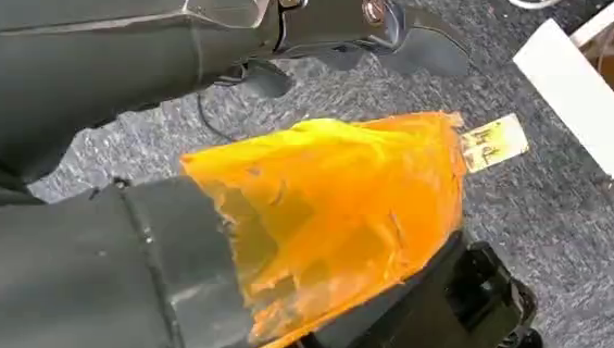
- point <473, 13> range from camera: 60.2 cm
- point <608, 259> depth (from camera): 56.7 cm
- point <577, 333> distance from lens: 57.9 cm
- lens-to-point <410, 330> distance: 18.0 cm
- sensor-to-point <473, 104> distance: 60.3 cm
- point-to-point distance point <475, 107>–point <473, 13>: 12.4 cm
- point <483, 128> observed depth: 60.0 cm
